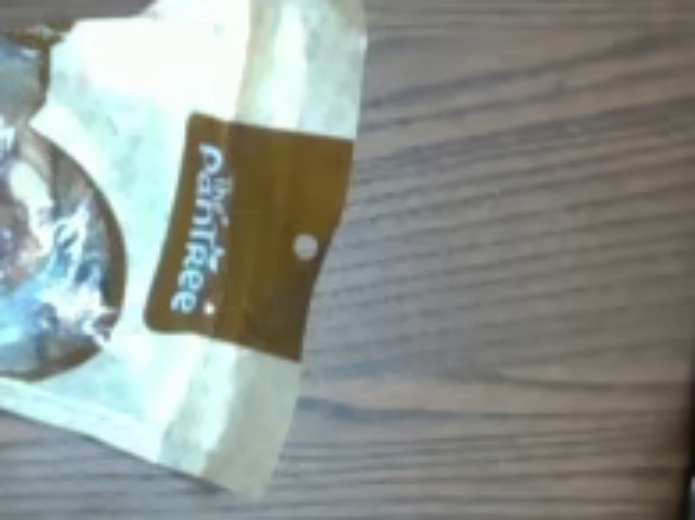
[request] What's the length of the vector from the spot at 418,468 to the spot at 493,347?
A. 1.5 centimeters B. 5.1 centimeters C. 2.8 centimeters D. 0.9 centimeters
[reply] B. 5.1 centimeters
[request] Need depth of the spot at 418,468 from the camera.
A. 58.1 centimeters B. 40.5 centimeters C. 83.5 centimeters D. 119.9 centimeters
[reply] B. 40.5 centimeters
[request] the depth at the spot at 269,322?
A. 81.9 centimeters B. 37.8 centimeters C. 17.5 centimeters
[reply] B. 37.8 centimeters
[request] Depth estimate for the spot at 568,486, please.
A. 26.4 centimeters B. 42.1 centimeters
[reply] B. 42.1 centimeters
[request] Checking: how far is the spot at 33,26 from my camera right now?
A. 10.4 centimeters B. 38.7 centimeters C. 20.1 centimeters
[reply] B. 38.7 centimeters
